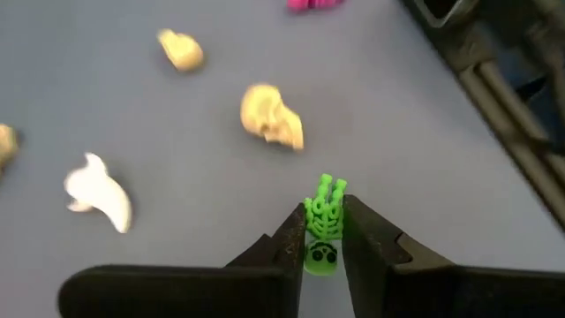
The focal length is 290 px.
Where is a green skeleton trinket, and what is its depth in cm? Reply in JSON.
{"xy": [324, 222], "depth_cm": 10.0}
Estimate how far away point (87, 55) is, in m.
0.156
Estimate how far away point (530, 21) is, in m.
0.118
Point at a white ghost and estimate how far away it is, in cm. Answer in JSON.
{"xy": [100, 193], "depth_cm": 11.9}
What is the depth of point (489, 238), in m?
0.119
